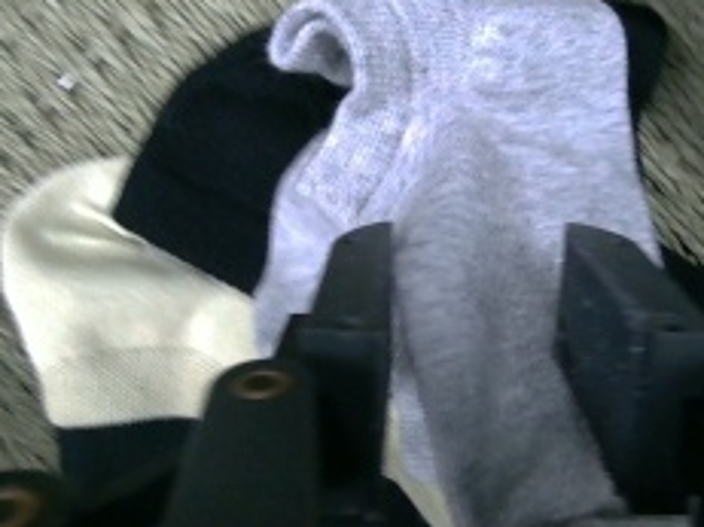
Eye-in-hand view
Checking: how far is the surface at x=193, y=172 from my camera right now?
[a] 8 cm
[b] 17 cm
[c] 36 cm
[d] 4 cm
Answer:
[b] 17 cm
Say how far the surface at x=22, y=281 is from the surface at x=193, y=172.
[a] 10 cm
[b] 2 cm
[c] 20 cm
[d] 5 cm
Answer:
[d] 5 cm
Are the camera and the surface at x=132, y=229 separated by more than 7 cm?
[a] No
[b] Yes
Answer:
[b] Yes
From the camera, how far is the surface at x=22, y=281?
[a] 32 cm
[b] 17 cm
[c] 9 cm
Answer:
[b] 17 cm
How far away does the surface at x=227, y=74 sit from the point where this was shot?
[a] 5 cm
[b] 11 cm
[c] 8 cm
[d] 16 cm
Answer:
[d] 16 cm
